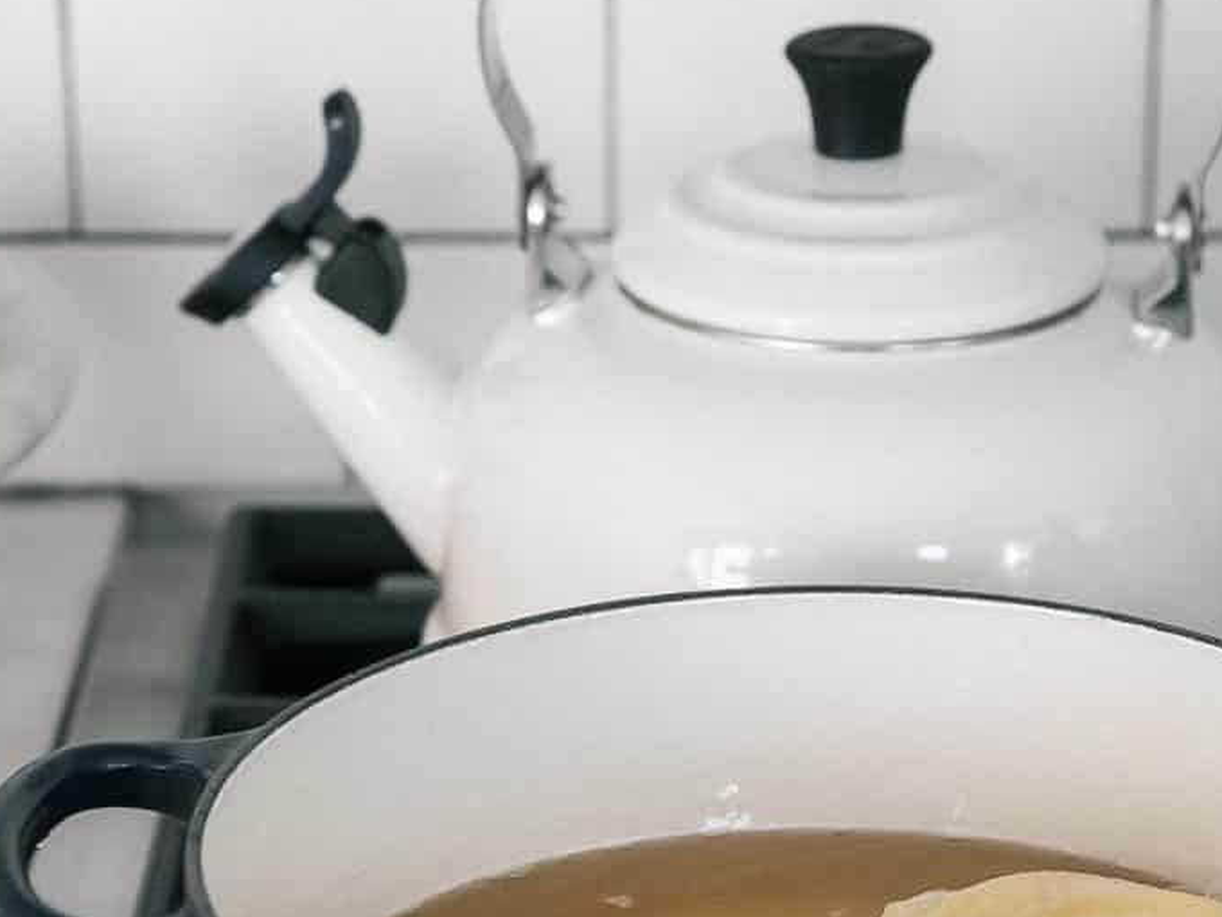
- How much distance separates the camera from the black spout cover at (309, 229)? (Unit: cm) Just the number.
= 128.7
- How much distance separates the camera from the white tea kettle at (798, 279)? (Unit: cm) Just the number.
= 118.6
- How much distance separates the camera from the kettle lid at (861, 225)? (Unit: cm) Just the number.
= 119.2
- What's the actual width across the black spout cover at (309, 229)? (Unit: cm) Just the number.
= 4.2
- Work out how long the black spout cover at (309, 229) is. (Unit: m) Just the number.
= 0.066
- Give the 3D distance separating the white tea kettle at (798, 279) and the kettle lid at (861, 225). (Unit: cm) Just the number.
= 2.1
